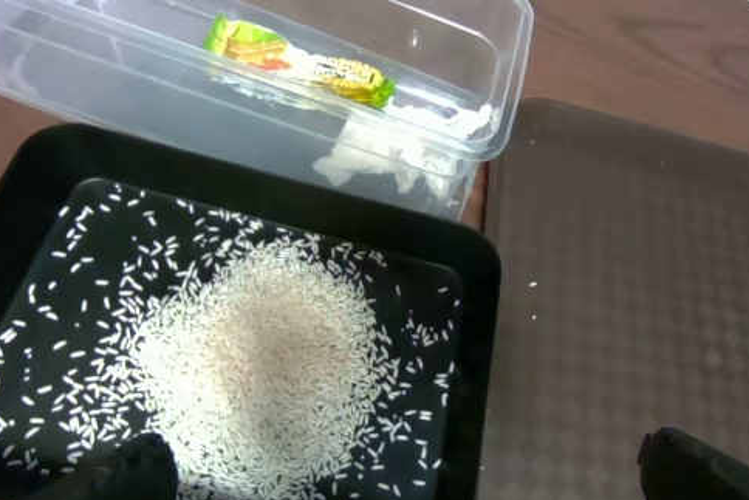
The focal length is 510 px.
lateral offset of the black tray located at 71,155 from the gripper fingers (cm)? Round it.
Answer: Probably 19 centimetres to the left.
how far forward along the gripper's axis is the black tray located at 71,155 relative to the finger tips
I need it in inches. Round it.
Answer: 8 inches more.
